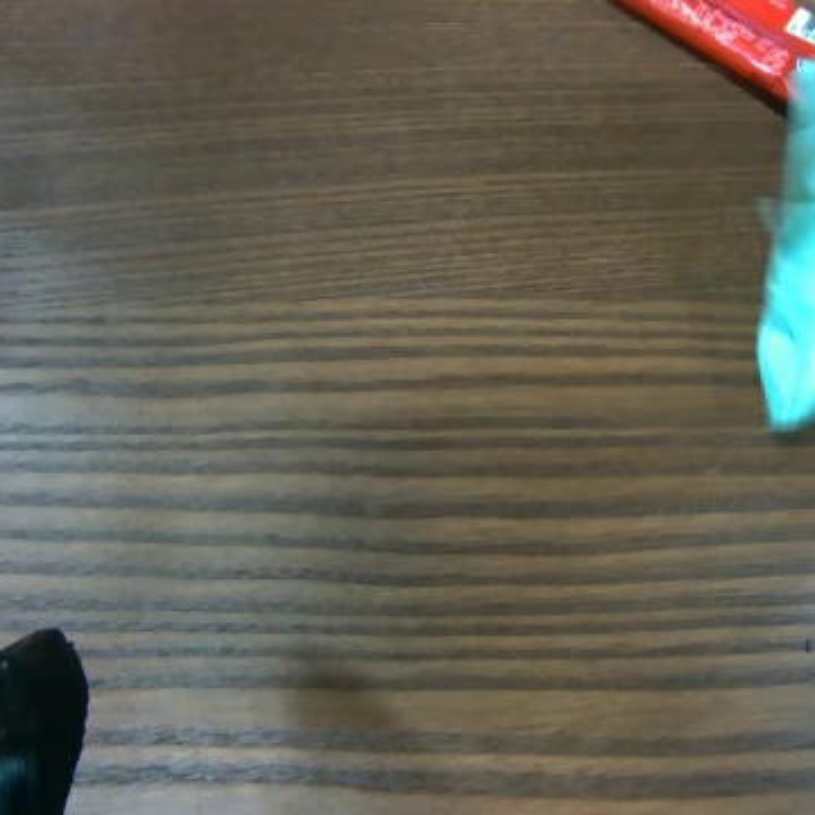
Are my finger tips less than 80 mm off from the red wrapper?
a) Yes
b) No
b)
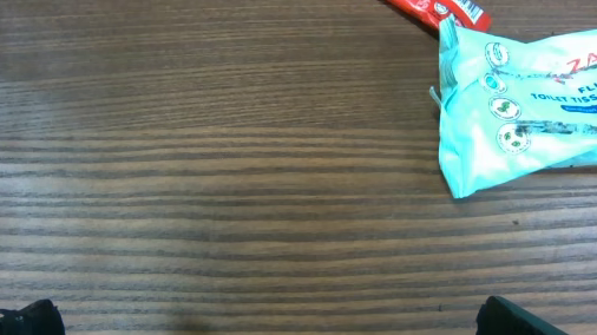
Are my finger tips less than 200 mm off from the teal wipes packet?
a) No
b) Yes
b)
